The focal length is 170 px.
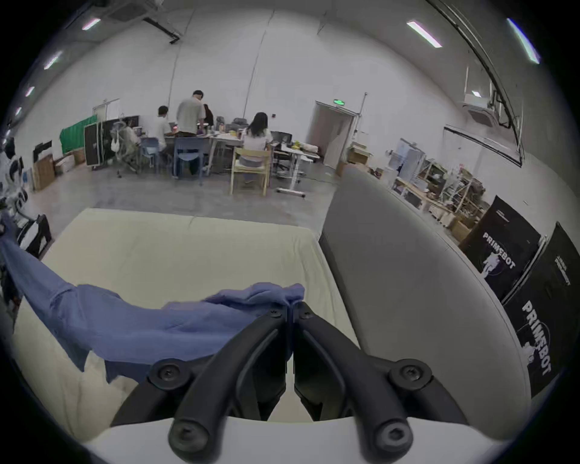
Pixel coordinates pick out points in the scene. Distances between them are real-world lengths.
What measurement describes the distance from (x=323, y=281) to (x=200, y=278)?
577 mm

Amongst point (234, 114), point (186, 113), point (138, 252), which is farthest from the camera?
point (234, 114)

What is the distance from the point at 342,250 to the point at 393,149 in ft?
22.552

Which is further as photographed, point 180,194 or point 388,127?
point 388,127

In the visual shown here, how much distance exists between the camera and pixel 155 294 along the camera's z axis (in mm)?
531

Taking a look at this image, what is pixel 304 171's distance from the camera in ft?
14.670

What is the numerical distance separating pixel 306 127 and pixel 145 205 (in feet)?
16.013

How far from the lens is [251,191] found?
270.1cm

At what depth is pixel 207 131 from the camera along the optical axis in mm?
2778

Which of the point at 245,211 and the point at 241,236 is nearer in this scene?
the point at 241,236

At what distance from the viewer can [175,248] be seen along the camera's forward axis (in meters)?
0.761

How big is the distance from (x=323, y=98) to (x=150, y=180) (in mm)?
5170

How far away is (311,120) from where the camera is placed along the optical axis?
182.60 inches

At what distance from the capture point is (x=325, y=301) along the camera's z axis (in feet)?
2.366

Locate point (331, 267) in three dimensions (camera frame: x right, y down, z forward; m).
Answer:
(0.228, 0.192, 0.911)

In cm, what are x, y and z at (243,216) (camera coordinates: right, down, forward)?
(-55.9, -18.9, 203.2)

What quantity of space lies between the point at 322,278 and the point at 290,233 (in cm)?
37.7

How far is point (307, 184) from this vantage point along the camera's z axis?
12.092 ft

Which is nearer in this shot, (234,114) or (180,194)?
(180,194)

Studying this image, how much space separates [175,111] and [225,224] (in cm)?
552.1

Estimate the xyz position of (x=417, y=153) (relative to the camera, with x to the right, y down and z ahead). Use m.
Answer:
(5.774, -3.580, 5.890)

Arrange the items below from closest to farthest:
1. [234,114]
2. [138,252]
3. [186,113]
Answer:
[138,252] → [186,113] → [234,114]

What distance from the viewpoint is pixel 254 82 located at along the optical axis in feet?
12.013
